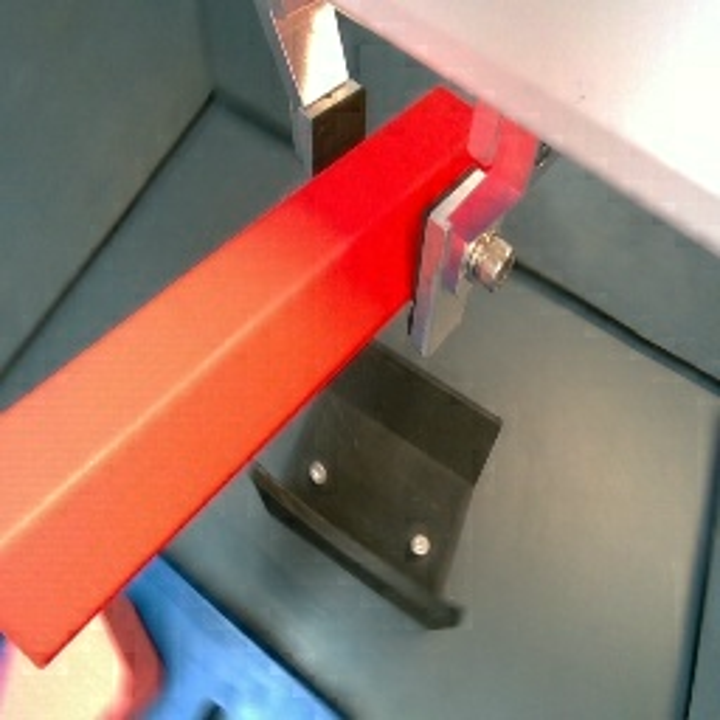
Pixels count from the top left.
greater camera distance (the bright red bar located at [243, 338], the spot at [437, 476]) - The spot at [437, 476].
the spot at [80, 282] distance to camera - 347 millimetres.
nearest pick (the spot at [375, 77], the fixture located at [392, 493]) - The fixture located at [392, 493].
farther object (the spot at [257, 696] | the spot at [66, 541]) - The spot at [257, 696].
the spot at [119, 631] camera range - 188 millimetres.
depth to the spot at [254, 586] - 281 millimetres.
